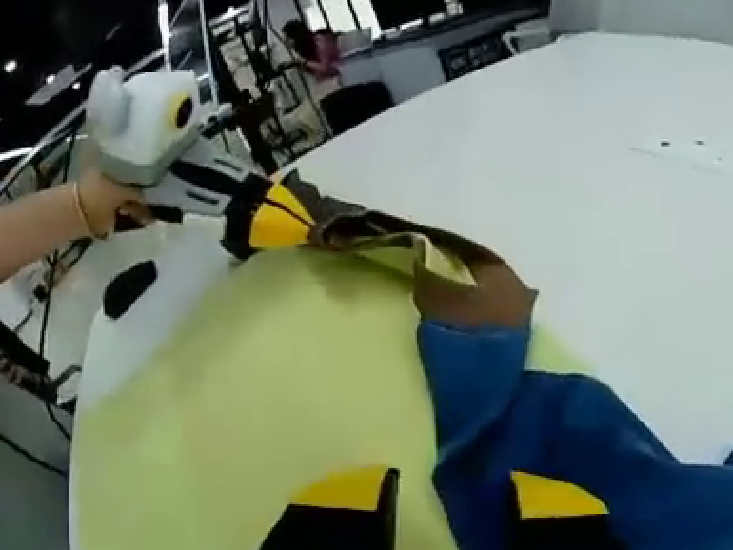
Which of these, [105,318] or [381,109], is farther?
[381,109]

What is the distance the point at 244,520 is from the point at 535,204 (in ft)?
0.89

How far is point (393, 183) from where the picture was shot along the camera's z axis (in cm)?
38.9

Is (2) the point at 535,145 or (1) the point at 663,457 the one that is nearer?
(1) the point at 663,457

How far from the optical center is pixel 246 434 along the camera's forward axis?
20.5 cm

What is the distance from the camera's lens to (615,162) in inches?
10.58

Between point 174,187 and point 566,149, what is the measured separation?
12.79 inches

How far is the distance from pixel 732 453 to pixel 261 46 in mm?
3420

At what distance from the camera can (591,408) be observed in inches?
4.96

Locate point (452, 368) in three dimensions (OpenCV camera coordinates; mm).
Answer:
(35, 39, 161)

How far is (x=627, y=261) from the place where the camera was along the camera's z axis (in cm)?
18.9

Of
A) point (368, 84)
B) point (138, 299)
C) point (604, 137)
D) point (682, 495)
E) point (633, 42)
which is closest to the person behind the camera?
point (682, 495)

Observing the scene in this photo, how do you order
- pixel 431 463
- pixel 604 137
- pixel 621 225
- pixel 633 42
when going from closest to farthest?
pixel 431 463, pixel 621 225, pixel 604 137, pixel 633 42

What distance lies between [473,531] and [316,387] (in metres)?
0.12

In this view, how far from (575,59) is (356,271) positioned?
1.971ft

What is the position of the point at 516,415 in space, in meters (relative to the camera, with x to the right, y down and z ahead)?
(0.056, 0.054, 0.139)

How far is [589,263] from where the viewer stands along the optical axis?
201 millimetres

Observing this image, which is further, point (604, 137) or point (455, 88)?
point (455, 88)

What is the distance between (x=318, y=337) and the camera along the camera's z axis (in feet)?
0.79

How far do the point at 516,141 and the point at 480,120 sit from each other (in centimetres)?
10.3

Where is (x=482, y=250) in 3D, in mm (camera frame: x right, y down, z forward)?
(61, -13, 204)

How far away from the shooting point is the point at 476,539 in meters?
0.11

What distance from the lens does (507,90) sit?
519mm
